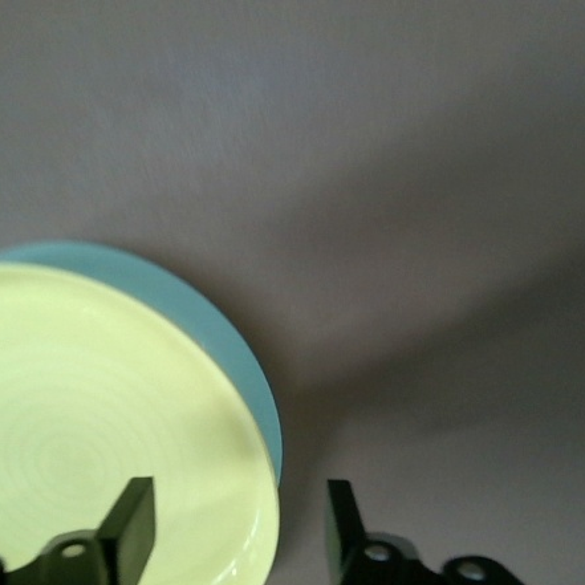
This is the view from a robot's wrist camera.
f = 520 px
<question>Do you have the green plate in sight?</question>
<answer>Yes</answer>
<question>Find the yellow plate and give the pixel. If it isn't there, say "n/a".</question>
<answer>(51, 438)</answer>
